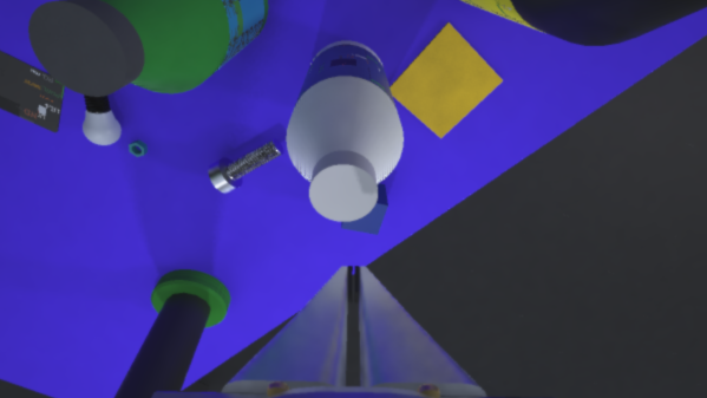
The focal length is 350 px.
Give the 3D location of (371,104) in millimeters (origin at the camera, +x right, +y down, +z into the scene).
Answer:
(9, -47, 174)

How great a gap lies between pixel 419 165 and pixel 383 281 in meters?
1.09

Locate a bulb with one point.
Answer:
(100,121)

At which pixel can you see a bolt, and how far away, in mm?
(231, 173), 311 mm

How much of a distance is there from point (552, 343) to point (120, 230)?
70.64 inches

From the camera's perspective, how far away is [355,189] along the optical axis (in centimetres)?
15.1

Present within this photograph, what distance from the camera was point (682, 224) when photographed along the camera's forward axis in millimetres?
1215

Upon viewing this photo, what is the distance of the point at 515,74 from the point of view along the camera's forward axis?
28.7 centimetres

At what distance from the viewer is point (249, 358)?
1.66 m

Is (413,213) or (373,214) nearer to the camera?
(373,214)

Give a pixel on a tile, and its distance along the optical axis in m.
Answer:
(445, 82), 0.287 m

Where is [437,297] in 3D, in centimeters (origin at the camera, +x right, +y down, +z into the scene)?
(33.7, 39.5, 141.7)

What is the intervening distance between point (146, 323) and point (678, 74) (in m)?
1.31

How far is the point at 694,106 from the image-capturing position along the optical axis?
38.45 inches

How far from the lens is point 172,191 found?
1.143 ft

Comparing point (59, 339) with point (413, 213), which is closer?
point (413, 213)

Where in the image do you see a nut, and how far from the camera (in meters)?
(136, 150), 0.319 meters

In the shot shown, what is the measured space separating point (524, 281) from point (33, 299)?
1.43 metres

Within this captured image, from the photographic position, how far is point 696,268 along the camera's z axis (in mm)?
1336

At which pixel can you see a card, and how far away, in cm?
(14, 85), 28.6 cm

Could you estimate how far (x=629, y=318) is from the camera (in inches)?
59.15

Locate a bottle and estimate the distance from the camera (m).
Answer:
(345, 130), 0.164 m

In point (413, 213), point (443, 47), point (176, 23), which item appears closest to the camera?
point (176, 23)
